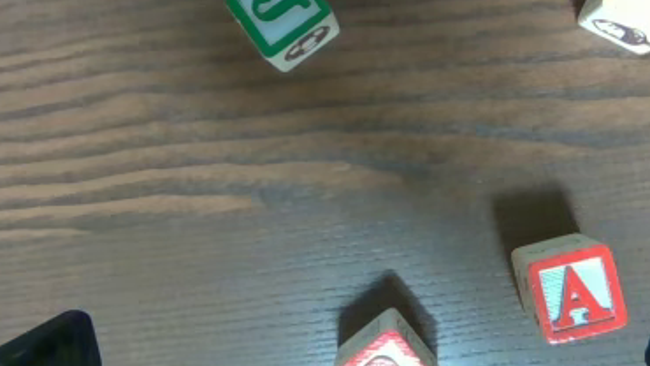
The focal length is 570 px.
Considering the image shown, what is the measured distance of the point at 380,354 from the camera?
20.4 cm

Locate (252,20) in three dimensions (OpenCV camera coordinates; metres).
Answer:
(-0.026, -0.059, 0.205)

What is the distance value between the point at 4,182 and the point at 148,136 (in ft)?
0.22

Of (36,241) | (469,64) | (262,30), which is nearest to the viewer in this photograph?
(262,30)

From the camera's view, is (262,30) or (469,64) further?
(469,64)

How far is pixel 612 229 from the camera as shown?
22.2 cm

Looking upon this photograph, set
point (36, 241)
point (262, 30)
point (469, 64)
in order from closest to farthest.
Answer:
point (262, 30), point (469, 64), point (36, 241)

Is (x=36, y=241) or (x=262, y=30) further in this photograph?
(x=36, y=241)

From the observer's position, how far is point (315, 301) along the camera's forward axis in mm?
237

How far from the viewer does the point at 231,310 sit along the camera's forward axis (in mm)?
242

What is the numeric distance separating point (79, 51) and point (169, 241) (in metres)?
0.09

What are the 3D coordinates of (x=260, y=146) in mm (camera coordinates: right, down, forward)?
(-26, -15, 238)

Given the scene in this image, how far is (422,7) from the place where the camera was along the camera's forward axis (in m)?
0.23

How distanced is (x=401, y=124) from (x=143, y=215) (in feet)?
0.37

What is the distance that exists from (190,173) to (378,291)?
9.1 cm

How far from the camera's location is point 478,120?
0.23 meters

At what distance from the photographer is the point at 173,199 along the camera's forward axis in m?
0.24

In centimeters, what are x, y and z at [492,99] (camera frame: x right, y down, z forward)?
(6.8, -3.4, 22.5)

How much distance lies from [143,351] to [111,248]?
4.4 cm

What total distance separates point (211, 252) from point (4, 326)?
9.5 cm

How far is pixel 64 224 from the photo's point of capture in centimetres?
24.9

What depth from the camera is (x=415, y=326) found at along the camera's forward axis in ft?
0.76
